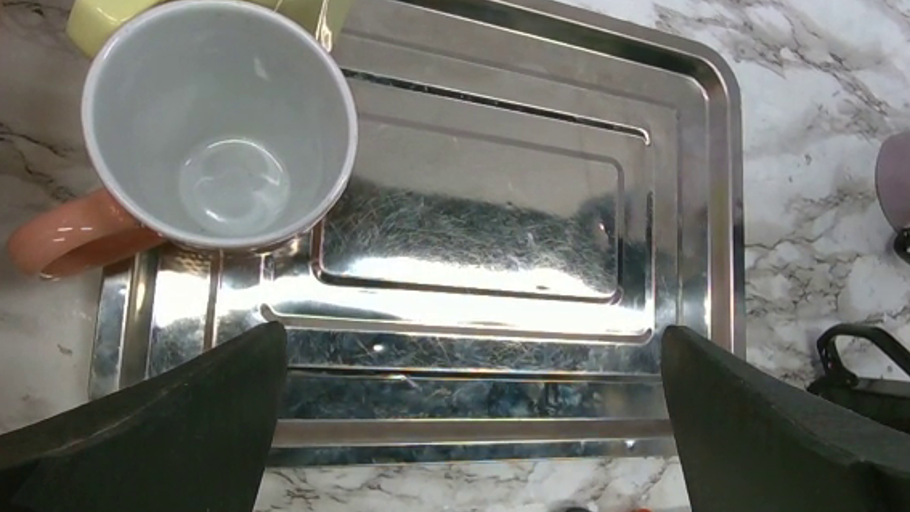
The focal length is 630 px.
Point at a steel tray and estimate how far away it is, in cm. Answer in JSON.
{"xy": [536, 212], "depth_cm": 35.7}
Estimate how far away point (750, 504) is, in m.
0.098
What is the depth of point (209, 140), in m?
0.283
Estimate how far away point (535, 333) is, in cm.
34.8
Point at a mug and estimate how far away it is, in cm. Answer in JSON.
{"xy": [219, 116], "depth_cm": 26.6}
